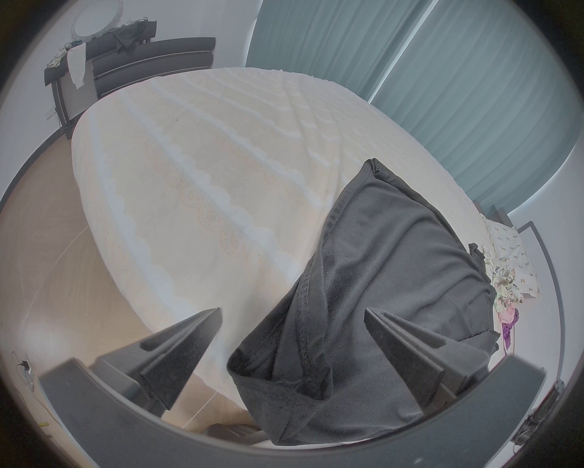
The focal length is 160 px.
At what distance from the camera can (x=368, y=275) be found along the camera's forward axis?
0.133m

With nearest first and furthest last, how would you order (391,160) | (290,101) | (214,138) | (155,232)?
(155,232), (214,138), (290,101), (391,160)

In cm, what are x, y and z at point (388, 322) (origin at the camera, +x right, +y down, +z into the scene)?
(5.0, 4.6, 6.7)

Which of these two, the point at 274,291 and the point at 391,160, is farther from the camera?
the point at 391,160

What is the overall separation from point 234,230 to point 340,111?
505mm

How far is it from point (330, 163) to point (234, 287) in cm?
19.9

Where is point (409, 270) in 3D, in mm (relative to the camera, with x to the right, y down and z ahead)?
(138, 43, 157)

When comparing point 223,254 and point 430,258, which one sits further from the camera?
point 430,258

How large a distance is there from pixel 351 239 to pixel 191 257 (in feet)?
0.452

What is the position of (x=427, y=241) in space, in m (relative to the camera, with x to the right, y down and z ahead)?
(0.207, 0.012, 0.195)

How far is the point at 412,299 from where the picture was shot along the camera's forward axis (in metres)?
0.136

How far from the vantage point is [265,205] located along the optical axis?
141mm

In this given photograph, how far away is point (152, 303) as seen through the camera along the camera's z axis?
82 mm

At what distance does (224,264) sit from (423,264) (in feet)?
0.763

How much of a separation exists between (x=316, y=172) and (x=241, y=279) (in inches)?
6.04

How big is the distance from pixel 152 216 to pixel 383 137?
60.4 centimetres

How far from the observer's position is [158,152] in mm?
129

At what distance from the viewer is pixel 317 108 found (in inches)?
13.10

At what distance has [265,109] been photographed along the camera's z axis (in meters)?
0.246

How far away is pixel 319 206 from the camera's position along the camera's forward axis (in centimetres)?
16.3

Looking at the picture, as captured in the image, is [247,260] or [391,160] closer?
[247,260]

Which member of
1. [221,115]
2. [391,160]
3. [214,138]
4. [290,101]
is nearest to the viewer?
[214,138]

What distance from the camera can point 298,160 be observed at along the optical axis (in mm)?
190
